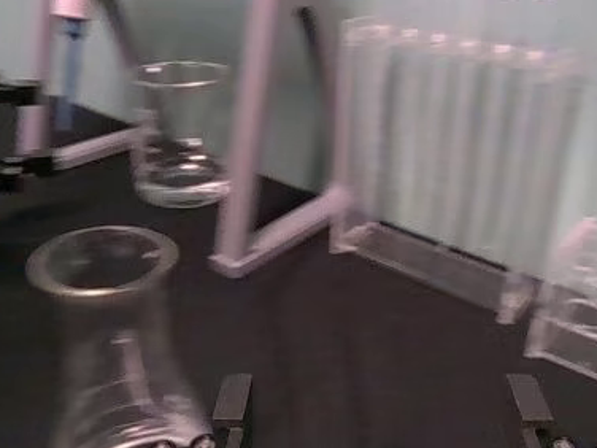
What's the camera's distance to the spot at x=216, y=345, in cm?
40.9
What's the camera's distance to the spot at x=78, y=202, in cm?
58.8
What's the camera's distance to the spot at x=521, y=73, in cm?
42.8
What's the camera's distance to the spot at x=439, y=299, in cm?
45.2
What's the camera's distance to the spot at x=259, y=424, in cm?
35.0
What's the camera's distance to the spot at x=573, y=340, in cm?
40.3
